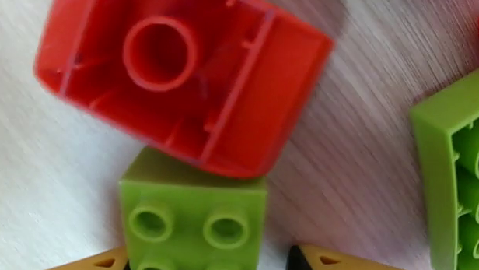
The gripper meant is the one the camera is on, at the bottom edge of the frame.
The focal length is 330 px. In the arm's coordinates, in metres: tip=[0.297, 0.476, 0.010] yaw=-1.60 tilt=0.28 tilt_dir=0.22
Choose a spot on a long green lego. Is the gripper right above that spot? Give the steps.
Long green lego: pixel (463, 125)
Going straight down, the gripper lands at: (219, 261)
Error right in the image ≈ 0.055 m
Error up in the image ≈ 0.049 m
Image right, in the arm's axes = (cos(yaw), sin(yaw)) = (cos(-1.60), sin(-1.60)) = (-0.029, -1.000)
Image up, in the arm's axes = (-sin(yaw), cos(yaw)) = (1.000, -0.029)
Move = error right × image right + error up × image up = 0.055 × (-0.029, -1.000) + 0.049 × (1.000, -0.029) = (0.047, -0.056) m
Target = tip + move = (0.297, 0.476) + (0.047, -0.056) = (0.344, 0.420) m
Length of the move = √(0.047² + (-0.056)²) = 0.073 m
Lined up (within 0.02 m)? 0.073 ≥ 0.02, so no
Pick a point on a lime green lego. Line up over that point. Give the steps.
Lime green lego: pixel (193, 222)
Going straight down, the gripper lands at: (219, 261)
Error right in the image ≈ -0.005 m
Error up in the image ≈ 0.026 m
Image right, in the arm's axes = (cos(yaw), sin(yaw)) = (cos(-1.60), sin(-1.60)) = (-0.029, -1.000)
Image up, in the arm's axes = (-sin(yaw), cos(yaw)) = (1.000, -0.029)
Move = error right × image right + error up × image up = -0.005 × (-0.029, -1.000) + 0.026 × (1.000, -0.029) = (0.026, 0.004) m
Target = tip + move = (0.297, 0.476) + (0.026, 0.004) = (0.323, 0.480) m
Length of the move = √(0.026² + 0.004²) = 0.026 m
Lined up to begin with (within 0.02 m)? 0.026 ≥ 0.02, so no
